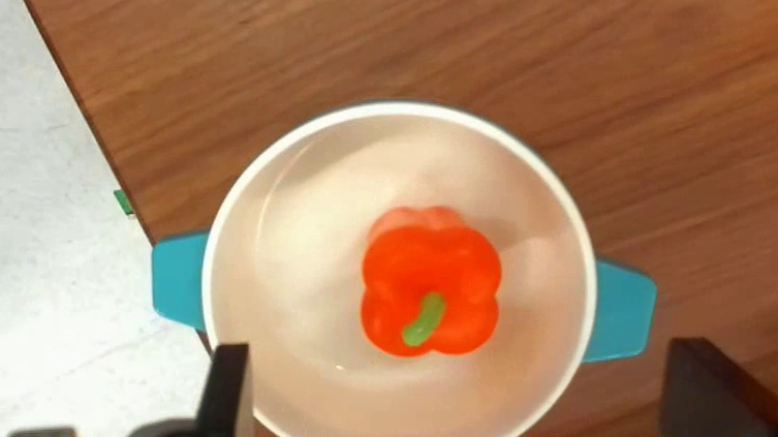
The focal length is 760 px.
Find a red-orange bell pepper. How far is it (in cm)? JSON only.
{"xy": [432, 273], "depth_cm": 27.8}
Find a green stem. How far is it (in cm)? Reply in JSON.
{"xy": [418, 330], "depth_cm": 27.8}
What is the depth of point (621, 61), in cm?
26.3
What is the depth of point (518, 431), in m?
0.25
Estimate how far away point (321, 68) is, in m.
0.27
